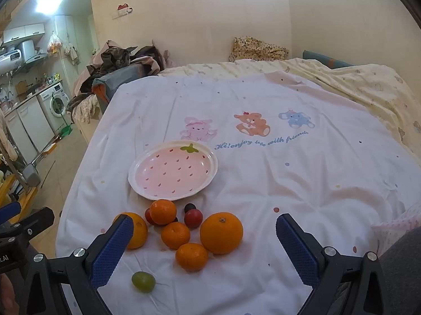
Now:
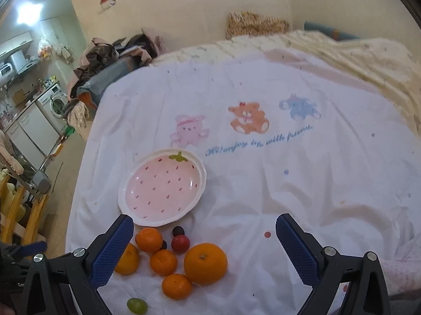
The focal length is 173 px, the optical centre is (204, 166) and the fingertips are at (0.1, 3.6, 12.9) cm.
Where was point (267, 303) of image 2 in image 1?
[284, 273]
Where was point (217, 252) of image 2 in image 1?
[234, 218]
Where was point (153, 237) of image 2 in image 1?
[168, 206]
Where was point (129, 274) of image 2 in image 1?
[135, 248]
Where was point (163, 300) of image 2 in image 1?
[173, 274]
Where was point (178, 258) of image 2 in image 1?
[190, 232]
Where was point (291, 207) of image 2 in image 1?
[294, 190]
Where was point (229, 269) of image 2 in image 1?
[244, 239]
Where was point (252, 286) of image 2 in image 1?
[267, 255]
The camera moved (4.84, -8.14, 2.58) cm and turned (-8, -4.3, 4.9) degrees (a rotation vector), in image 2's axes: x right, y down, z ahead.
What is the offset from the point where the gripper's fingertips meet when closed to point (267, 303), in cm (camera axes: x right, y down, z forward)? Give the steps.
Match in image 1: (284, 273)
Lens distortion: too large to triangulate
Depth by eye ≈ 17.3 cm
Right of the camera ≈ 8.8 cm
Down from the camera ≈ 19.3 cm
Offset = (right, down, depth) - fingertips = (8.8, 19.3, 17.3) - (0.1, 3.6, 12.9) = (8.7, 15.7, 4.4) cm
Between the fingers? no
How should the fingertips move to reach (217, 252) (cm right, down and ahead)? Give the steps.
Match in image 1: (234, 218)
Lens distortion: too large to triangulate
Depth by eye ≈ 21.6 cm
Right of the camera ≈ 1.7 cm
Down from the camera ≈ 11.8 cm
Offset = (right, down, depth) - fingertips = (1.7, 11.8, 21.6) - (0.1, 3.6, 12.9) = (1.6, 8.2, 8.7) cm
Between the fingers? no
